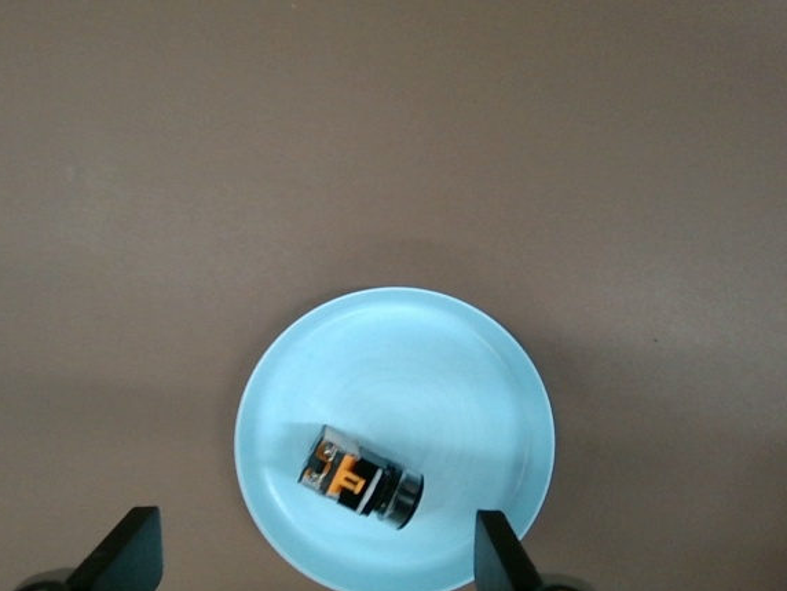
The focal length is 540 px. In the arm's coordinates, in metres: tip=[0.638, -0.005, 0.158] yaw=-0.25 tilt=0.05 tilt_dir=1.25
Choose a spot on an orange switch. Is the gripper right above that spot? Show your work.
Orange switch: pixel (357, 481)
Going straight down, the gripper lands at: (332, 437)
Offset right in the picture ≈ 0.014 m
Offset up in the picture ≈ -0.022 m
Picture right, in the arm's axes = (cos(yaw), sin(yaw)) = (cos(-0.25), sin(-0.25)) = (0.969, -0.247)
Picture up, in the arm's axes = (-sin(yaw), cos(yaw)) = (0.247, 0.969)
Move = offset right × picture right + offset up × picture up = 0.014 × (0.969, -0.247) + (-0.022) × (0.247, 0.969) = (0.008, -0.025) m
New position = tip + move = (0.638, -0.005) + (0.008, -0.025) = (0.646, -0.030) m
Length of the move = √(0.008² + (-0.025)²) = 0.026 m
Lined up (within 0.02 m)? 0.026 ≥ 0.02, so no
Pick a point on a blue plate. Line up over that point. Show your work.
Blue plate: pixel (457, 374)
Going straight down, the gripper lands at: (332, 437)
Offset right in the picture ≈ 0.076 m
Offset up in the picture ≈ 0.032 m
Picture right, in the arm's axes = (cos(yaw), sin(yaw)) = (cos(-0.25), sin(-0.25)) = (0.969, -0.247)
Picture up, in the arm's axes = (-sin(yaw), cos(yaw)) = (0.247, 0.969)
Move = offset right × picture right + offset up × picture up = 0.076 × (0.969, -0.247) + 0.032 × (0.247, 0.969) = (0.082, 0.012) m
New position = tip + move = (0.638, -0.005) + (0.082, 0.012) = (0.720, 0.007) m
Length of the move = √(0.082² + 0.012²) = 0.083 m
Lined up before the move (within 0.02 m)? 0.083 ≥ 0.02, so no
